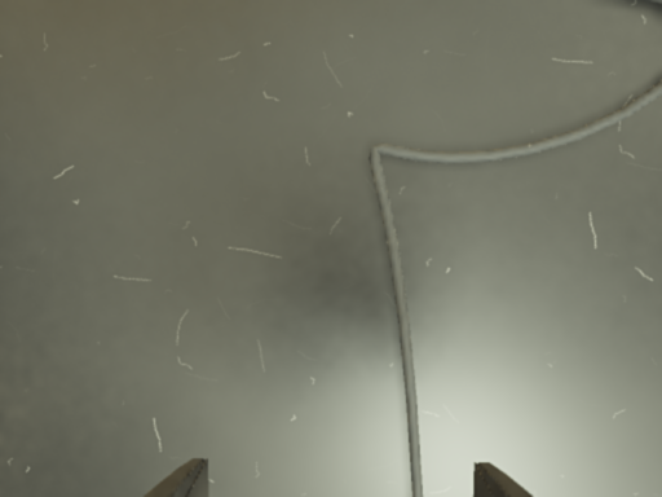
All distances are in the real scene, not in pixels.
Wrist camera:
- Could you work out the distance between point (463,212) and point (285,313)? Reply in plain English.
- Measured in 3D, the distance from point (463,212) to point (285,313) is 77 mm.
- Could you estimate how far point (285,313) is from the camera? Reply in plain English.
- Point (285,313) has a depth from the camera of 166 mm.
- Is point (225,135) less than 130 mm away from where the picture was taken? Answer yes or no.
- No.
- Say the depth of point (100,259). Reply in plain English.
- Along the camera's viewing axis, point (100,259) is 168 mm out.
- So how far away from us is point (463,212) in this picture? Reply in plain English.
- The distance between the camera and point (463,212) comes out to 162 mm.
- Distance of point (16,240) from the lens? Reply in plain English.
- In this image, the depth of point (16,240) is roughly 169 mm.
- Estimate the camera's range to point (441,219). Reply in plain English.
- In this image, the depth of point (441,219) is roughly 162 mm.
- Is point (181,430) at less than 80 mm from the camera? Answer yes or no.
- No.
